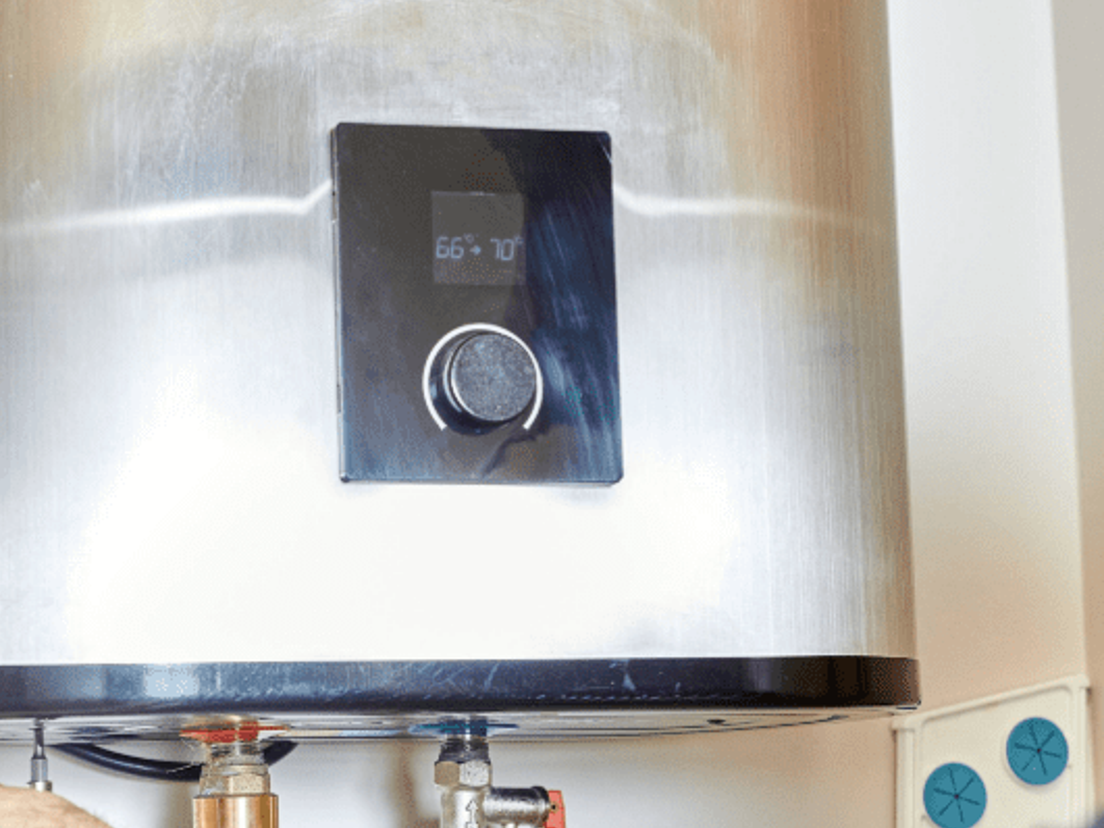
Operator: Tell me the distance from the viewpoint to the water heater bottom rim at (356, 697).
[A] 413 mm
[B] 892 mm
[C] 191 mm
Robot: B
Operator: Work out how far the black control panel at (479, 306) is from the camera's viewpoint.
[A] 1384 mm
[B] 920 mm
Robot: B
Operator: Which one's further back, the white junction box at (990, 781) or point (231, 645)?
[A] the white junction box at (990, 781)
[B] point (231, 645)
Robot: A
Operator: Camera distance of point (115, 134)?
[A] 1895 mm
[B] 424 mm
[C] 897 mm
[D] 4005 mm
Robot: C
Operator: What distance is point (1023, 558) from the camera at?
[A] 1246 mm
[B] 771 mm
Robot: A
